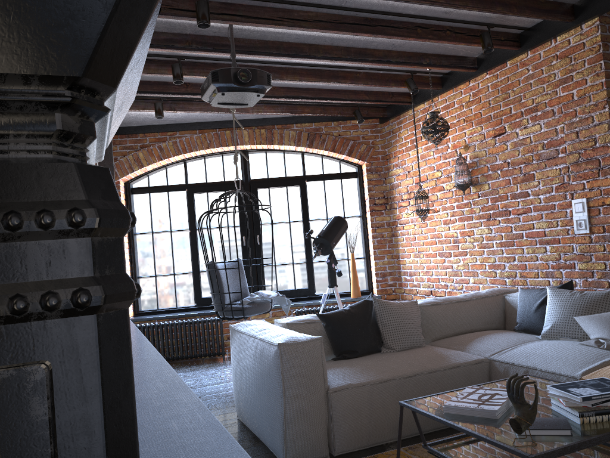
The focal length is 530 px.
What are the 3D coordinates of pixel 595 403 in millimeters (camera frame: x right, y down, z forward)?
(1037, 610, 1887)

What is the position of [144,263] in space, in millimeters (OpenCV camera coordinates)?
(-12828, 2511, 42210)

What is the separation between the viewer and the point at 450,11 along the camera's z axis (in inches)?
148

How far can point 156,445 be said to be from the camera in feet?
2.61

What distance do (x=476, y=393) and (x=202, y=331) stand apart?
13.3 ft

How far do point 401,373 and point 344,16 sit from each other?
2.41 meters

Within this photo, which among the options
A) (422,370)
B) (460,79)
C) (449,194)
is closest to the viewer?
(422,370)

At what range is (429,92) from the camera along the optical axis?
17.8 ft

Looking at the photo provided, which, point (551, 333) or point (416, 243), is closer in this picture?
point (551, 333)

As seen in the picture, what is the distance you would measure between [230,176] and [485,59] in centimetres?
4021

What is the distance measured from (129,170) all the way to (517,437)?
5.27m

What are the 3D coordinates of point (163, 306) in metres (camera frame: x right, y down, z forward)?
(-11.37, 5.92, 42.45)

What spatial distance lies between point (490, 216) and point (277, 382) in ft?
9.41

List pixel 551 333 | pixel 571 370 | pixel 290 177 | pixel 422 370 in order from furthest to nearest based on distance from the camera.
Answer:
pixel 290 177 → pixel 551 333 → pixel 422 370 → pixel 571 370

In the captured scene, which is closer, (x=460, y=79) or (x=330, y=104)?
(x=460, y=79)

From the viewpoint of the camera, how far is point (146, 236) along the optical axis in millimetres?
42390

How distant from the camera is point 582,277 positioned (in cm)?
394

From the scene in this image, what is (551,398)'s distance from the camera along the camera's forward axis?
6.89ft

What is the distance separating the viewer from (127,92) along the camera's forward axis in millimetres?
302

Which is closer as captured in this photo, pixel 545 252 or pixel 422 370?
pixel 422 370

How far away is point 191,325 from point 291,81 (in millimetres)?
3058

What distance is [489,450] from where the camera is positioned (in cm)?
227

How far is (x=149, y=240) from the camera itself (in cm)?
4245
